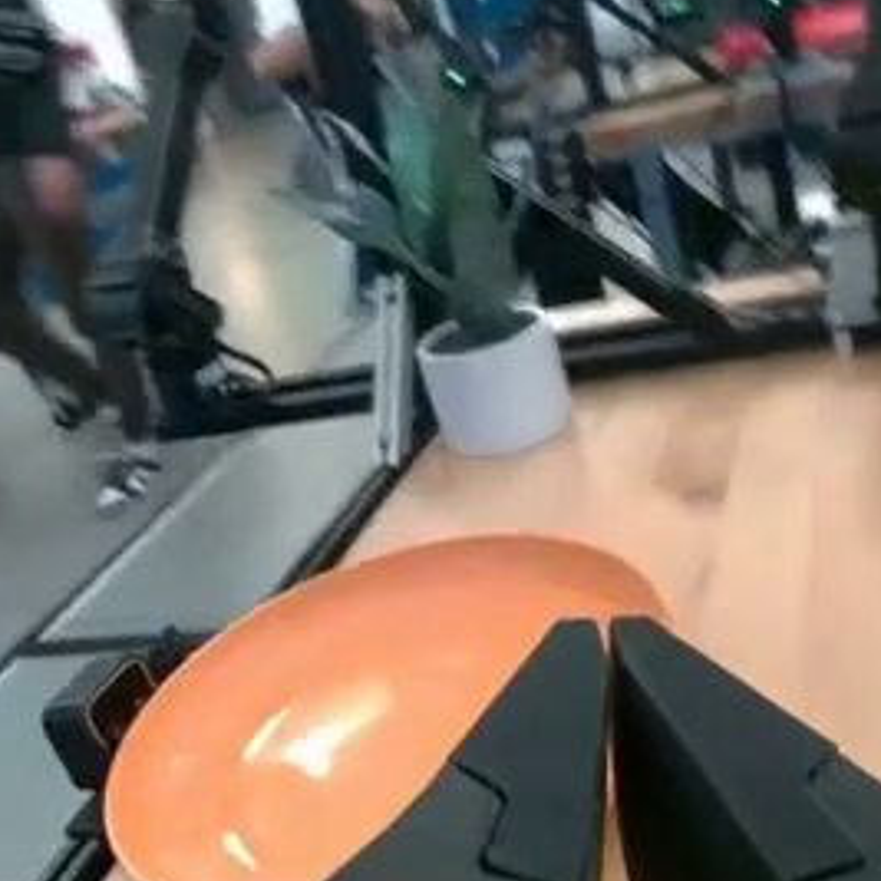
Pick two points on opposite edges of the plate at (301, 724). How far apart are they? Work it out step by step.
Physical span ≈ 24.7 cm
Edge pixels: (129, 869), (550, 539)
Span in the image = √((550 - 129)² + (869 - 539)²) = 535 px
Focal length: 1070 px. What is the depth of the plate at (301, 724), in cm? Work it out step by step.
Depth = focal length · physical span / span in the image = 1070 · 24.7 / 535 = 49.4 cm
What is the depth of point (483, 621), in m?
0.53
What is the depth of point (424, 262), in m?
0.72
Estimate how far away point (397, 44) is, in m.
0.71
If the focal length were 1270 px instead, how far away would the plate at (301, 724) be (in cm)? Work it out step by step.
Depth = focal length · physical span / span in the image = 1270 · 24.7 / 535 = 58.6 cm
